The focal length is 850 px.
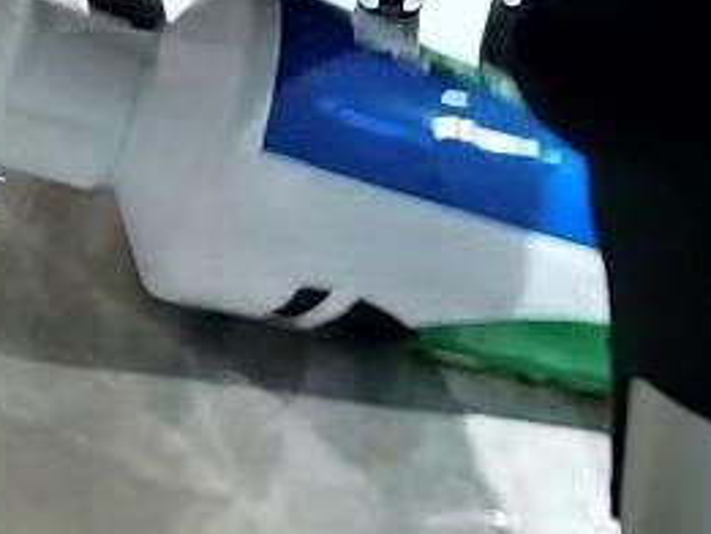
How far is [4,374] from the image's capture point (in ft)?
0.396

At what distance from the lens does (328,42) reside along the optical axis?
0.142 metres

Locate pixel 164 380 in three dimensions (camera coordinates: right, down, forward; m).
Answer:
(-0.029, 0.018, 0.129)

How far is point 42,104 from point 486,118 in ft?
0.239

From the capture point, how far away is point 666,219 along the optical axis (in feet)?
0.205

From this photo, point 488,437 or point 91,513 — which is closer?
point 91,513

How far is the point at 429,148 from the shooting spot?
140mm

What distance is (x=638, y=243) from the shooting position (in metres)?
0.070

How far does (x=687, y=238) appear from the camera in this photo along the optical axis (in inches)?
2.42

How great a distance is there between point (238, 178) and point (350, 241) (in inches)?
0.85

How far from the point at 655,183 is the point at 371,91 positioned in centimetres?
8.5

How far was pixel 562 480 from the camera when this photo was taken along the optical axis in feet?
0.475

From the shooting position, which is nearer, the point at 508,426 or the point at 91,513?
the point at 91,513

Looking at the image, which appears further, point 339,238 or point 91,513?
point 339,238

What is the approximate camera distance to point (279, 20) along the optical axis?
14.0 cm

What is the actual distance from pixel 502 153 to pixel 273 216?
0.041 meters

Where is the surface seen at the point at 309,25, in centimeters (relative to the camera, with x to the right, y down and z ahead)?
(-0.8, -4.1, 14.2)
